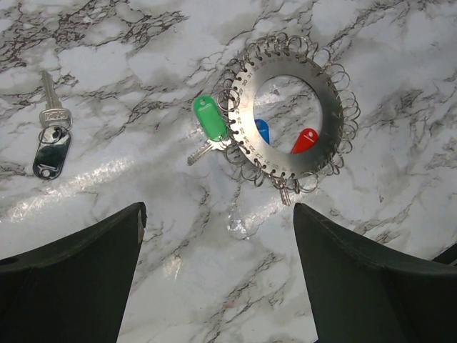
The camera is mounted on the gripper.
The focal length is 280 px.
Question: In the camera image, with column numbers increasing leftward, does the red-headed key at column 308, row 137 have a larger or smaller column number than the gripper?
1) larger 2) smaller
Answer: 2

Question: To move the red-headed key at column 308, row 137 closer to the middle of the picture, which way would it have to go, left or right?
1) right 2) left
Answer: 2

